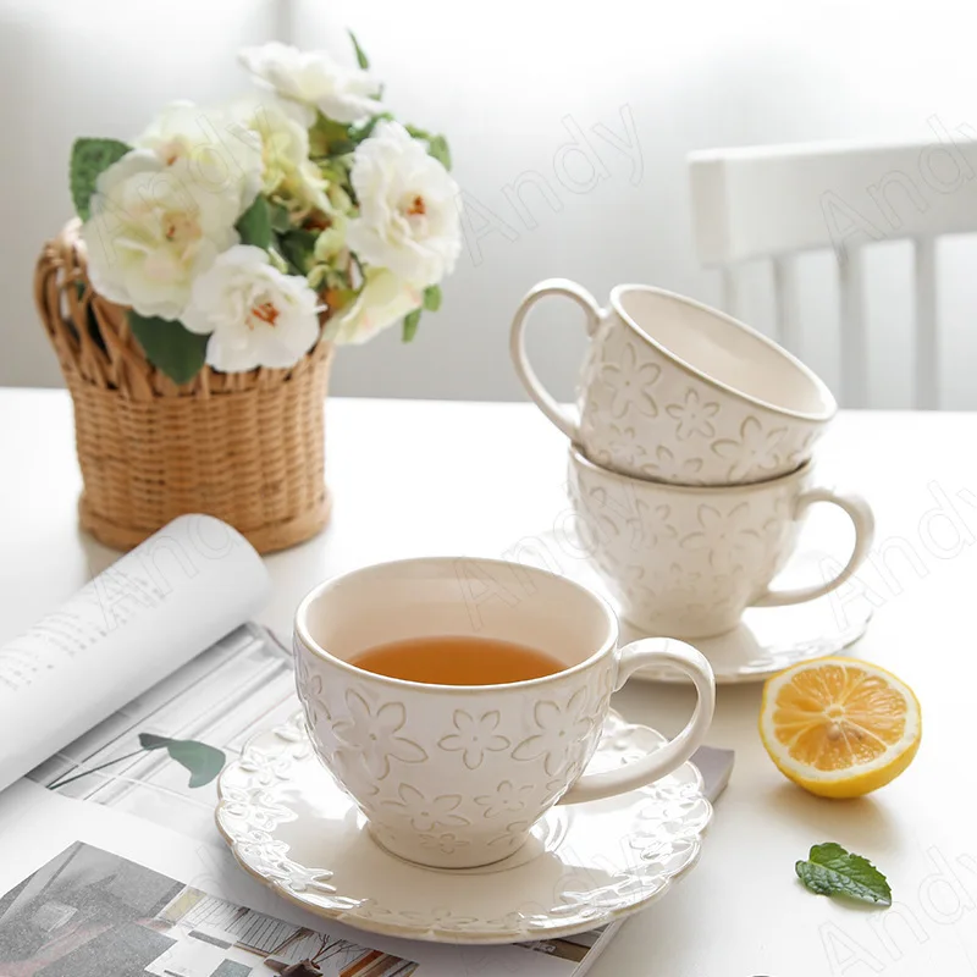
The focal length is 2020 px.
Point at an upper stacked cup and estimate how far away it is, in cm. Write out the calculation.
Pixel: (680, 391)
Endpoints: (512, 335), (820, 435)
Apparent size = √((820 − 512)² + (435 − 335)²) = 324 px
Physical size ≈ 13.1 cm
Distance = focal length × physical size / apparent size = 2020 × 13.1 / 324 = 81.7 cm
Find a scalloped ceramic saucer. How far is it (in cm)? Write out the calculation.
Pixel: (465, 900)
Endpoints: (224, 834), (696, 860)
Apparent size = √((696 − 224)² + (860 − 834)²) = 473 px
Physical size ≈ 16.0 cm
Distance = focal length × physical size / apparent size = 2020 × 16.0 / 473 = 68.3 cm
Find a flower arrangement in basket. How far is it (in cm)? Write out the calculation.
Pixel: (237, 290)
Endpoints: (109, 542), (362, 51)
Apparent size = √((362 − 109)² + (542 − 51)²) = 552 px
Physical size ≈ 24.4 cm
Distance = focal length × physical size / apparent size = 2020 × 24.4 / 552 = 89.3 cm
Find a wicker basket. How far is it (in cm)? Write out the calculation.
Pixel: (181, 426)
Endpoints: (37, 304), (323, 524)
Apparent size = √((323 − 37)² + (524 − 304)²) = 361 px
Physical size ≈ 16.6 cm
Distance = focal length × physical size / apparent size = 2020 × 16.6 / 361 = 92.9 cm
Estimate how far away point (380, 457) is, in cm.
108.2
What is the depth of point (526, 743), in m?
0.657
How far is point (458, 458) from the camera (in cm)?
107.7
